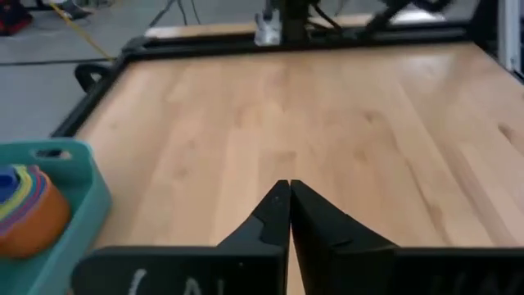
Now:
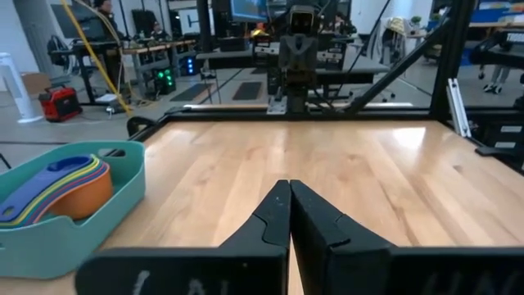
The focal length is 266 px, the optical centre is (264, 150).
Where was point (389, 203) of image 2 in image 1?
[421, 198]
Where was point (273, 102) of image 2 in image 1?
[262, 21]
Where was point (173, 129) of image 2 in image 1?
[138, 74]
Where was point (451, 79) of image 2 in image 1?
out of view
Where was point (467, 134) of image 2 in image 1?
[515, 67]
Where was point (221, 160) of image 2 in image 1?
[203, 129]
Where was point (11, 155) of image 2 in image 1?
out of view
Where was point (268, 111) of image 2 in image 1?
[256, 40]
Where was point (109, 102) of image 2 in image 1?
[61, 5]
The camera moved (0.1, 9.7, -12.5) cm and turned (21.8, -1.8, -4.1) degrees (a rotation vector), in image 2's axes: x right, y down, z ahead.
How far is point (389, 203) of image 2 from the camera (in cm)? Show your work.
Same point in image 1: (421, 198)
Lens distortion: small
With the camera's turn undone = (421, 198) rotated by (-21.8, 1.8, 4.1) degrees = (453, 334)
Disparity in y = 334 − 203 = 131 px
Pixels from centre = 334 − 150 = 184 px
Depth = (focal length × move down − pixels from centre × move ahead) ÷ disparity = (266 × 9.7 − 184 × (-12.5)) ÷ 131 = (2580.2 − (-2300)) ÷ 131 = 4880.2 ÷ 131 = 37.3 cm
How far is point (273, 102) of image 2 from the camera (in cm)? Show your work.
Same point in image 1: (262, 21)
Lens distortion: small
With the camera's turn undone = (262, 21) rotated by (-21.8, 1.8, 4.1) degrees = (275, 131)
Disparity in y = 131 − 102 = 29 px
Pixels from centre = 131 − 150 = -19 px
Depth = (focal length × move down − pixels from centre × move ahead) ÷ disparity = (266 × 9.7 − (-19) × (-12.5)) ÷ 29 = (2580.2 − 237.5) ÷ 29 = 2342.7 ÷ 29 = 80.8 cm
